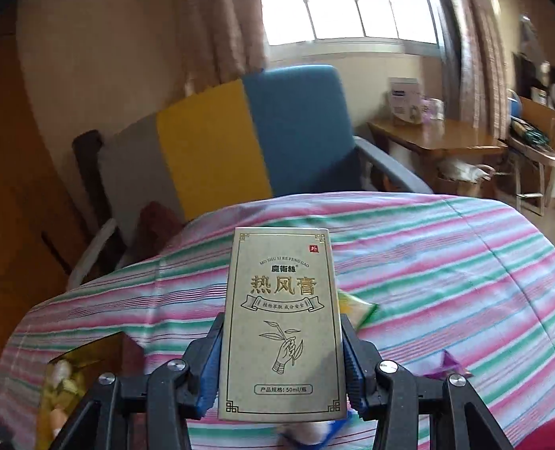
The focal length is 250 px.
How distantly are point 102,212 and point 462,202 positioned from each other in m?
1.468

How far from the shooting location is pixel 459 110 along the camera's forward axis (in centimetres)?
104.1

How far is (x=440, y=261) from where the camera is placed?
1.169ft

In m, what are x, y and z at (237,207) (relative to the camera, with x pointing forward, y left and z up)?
(0.552, 0.092, 0.040)

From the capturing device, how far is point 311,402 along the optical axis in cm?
7.6

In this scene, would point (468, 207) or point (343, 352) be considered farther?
point (468, 207)

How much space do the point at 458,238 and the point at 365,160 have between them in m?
0.616

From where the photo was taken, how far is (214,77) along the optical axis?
936 mm

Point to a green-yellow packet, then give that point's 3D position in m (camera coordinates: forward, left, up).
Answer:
[357, 310], at (0.308, -0.110, -0.115)

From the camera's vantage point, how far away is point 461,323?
0.838ft

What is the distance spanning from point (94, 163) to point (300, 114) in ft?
3.307

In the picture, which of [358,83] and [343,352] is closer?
[343,352]

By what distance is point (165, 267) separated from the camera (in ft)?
1.642

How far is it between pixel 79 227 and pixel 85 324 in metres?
1.159

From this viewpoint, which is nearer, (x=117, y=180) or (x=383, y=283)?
(x=383, y=283)

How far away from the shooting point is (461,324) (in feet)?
0.832

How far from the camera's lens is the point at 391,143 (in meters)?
1.155

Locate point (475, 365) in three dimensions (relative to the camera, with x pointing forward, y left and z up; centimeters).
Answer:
(19.7, -25.9, -17.2)

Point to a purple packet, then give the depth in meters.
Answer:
(452, 367), 0.187 meters
